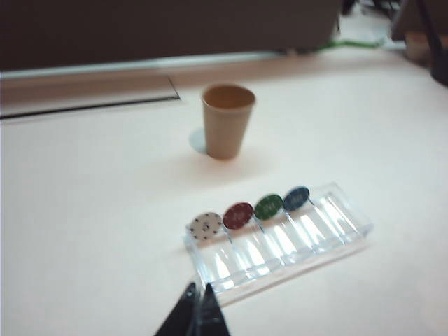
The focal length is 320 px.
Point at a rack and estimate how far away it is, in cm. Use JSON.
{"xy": [280, 241], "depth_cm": 36.7}
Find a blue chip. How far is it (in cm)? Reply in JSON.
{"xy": [295, 198], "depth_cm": 39.1}
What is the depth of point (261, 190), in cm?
42.9
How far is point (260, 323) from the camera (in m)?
0.297
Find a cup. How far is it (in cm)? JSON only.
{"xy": [227, 121], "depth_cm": 41.1}
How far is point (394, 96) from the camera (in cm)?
67.5
